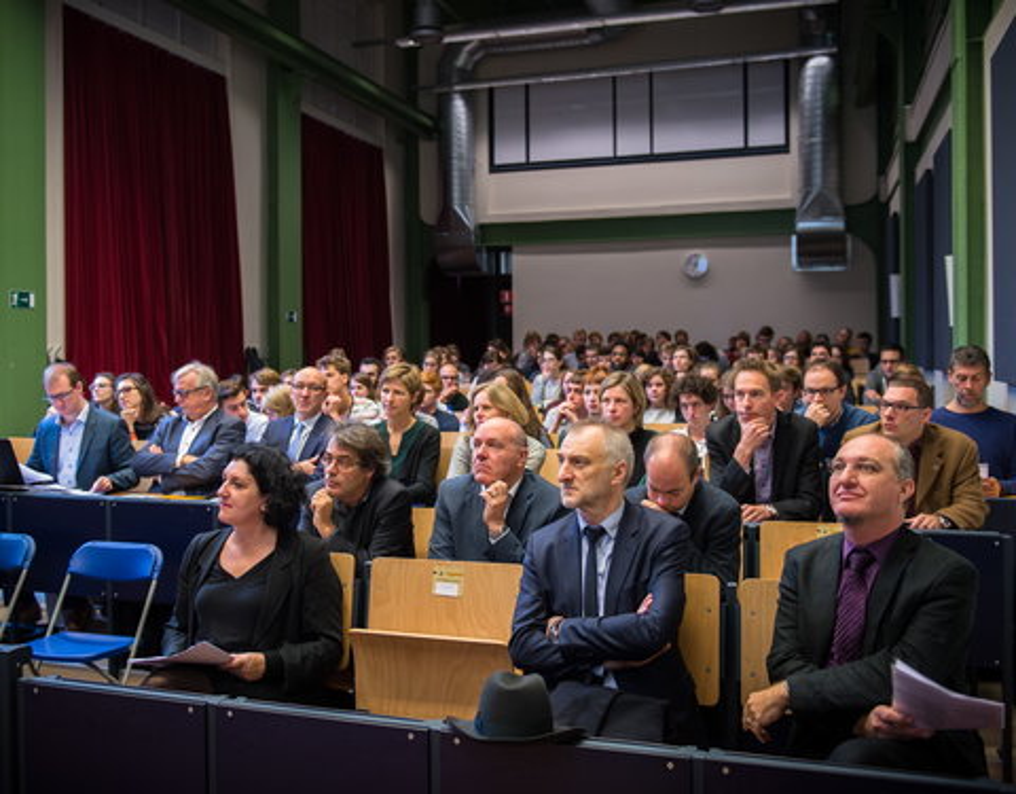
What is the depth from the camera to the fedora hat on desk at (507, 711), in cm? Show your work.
Opposite edges: (448, 727), (577, 727)
Actual span across the view ≈ 22.9 cm
Span in pixels = 577 − 448 = 129 px
Focal length ≈ 1010 px
Distance = focal length × actual span ÷ span in pixels = 1010 × 22.9 ÷ 129 = 179.3 cm
